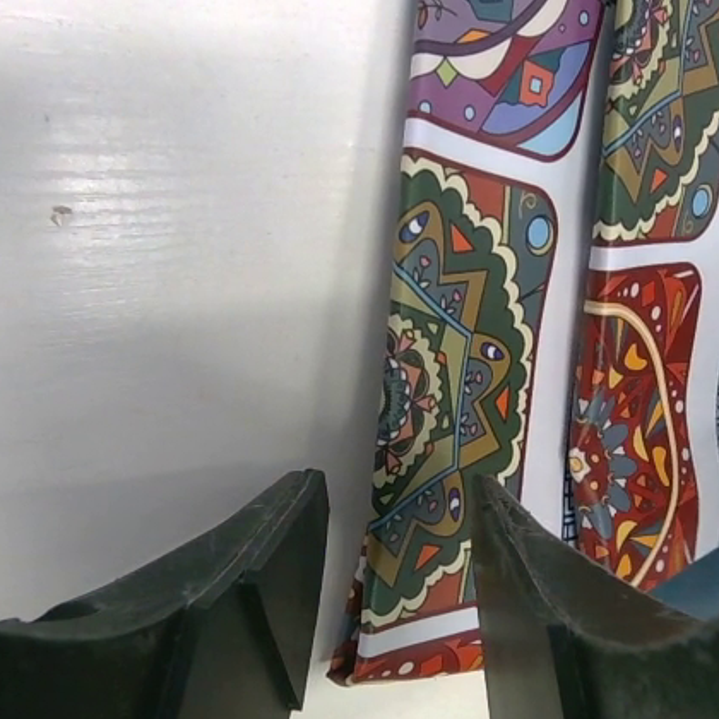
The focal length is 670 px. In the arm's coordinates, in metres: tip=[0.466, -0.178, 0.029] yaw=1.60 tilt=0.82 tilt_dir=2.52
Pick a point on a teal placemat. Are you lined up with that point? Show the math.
Teal placemat: pixel (459, 370)
Going straight down, the gripper lands at: (379, 473)
Offset right in the picture ≈ 0.023 m
Offset up in the picture ≈ 0.021 m
Picture right, in the arm's axes = (cos(yaw), sin(yaw)) = (cos(1.60), sin(1.60)) = (-0.029, 1.000)
Picture up, in the arm's axes = (-sin(yaw), cos(yaw)) = (-1.000, -0.029)
Move = offset right × picture right + offset up × picture up = 0.023 × (-0.029, 1.000) + 0.021 × (-1.000, -0.029) = (-0.022, 0.022) m
Goal = tip + move = (0.466, -0.178) + (-0.022, 0.022) = (0.444, -0.156) m
Distance to move = √((-0.022)² + 0.022²) = 0.031 m
Lined up (within 0.02 m)? 0.031 ≥ 0.02, so no
